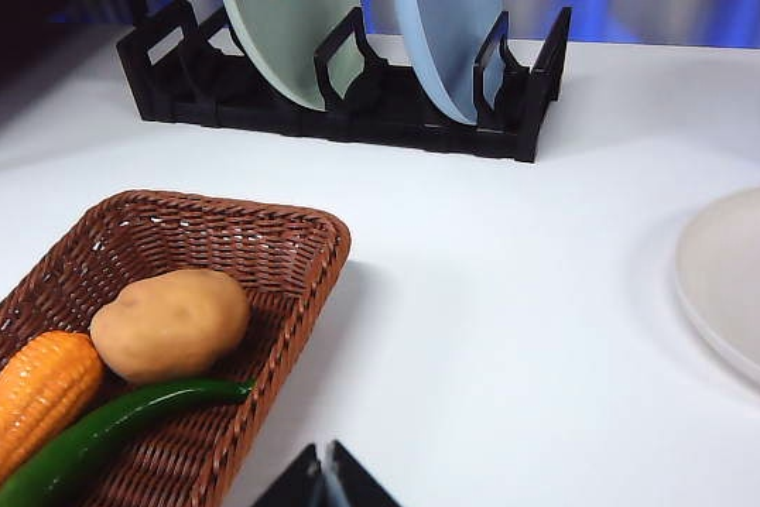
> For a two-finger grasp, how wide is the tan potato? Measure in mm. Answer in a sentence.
My estimate is 61mm.
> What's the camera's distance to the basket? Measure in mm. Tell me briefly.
Close to 292mm.
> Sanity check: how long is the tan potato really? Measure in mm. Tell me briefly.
Best guess, 92mm.
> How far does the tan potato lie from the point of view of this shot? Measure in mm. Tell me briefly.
About 355mm from the camera.
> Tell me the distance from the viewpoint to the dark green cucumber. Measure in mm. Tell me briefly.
Around 335mm.
